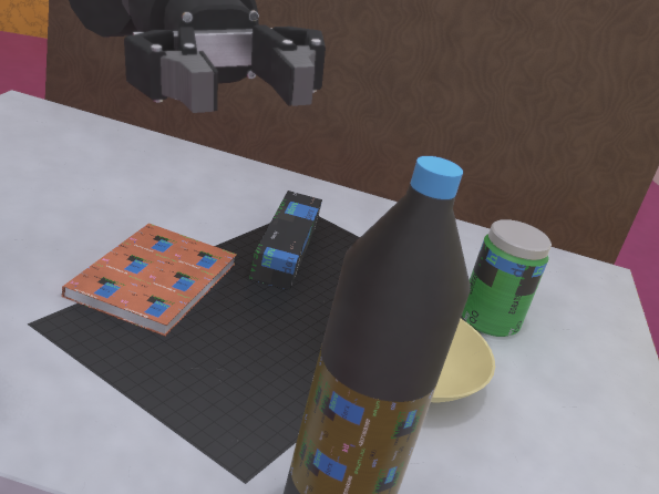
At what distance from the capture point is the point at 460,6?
117.0 centimetres

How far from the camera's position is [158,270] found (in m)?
0.851

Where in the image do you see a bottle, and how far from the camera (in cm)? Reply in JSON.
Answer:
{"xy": [380, 357], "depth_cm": 49.6}

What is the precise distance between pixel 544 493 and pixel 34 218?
0.651m

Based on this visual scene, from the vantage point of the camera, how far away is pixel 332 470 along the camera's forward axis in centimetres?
54.7

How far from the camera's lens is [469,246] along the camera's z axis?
111.2 centimetres

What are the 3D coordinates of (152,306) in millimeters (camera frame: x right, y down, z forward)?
(-184, 61, 790)

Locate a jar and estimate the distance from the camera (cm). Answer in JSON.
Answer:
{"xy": [506, 277], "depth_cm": 86.5}

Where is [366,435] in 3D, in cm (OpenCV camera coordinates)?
(2.5, 13.1, 52.6)

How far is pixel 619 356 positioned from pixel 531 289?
0.161 meters

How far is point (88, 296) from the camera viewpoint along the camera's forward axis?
78.6 cm

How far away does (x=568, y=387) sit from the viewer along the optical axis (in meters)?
0.849

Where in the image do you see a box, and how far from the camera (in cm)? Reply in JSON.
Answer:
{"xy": [286, 240], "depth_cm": 92.1}

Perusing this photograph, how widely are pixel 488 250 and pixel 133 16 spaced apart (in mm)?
551

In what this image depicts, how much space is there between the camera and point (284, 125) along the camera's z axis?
1316 mm

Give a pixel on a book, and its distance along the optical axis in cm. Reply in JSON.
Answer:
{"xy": [151, 278], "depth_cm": 83.4}

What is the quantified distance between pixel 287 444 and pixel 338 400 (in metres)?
0.173

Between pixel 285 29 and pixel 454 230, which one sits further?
pixel 454 230

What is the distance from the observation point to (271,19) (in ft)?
4.070
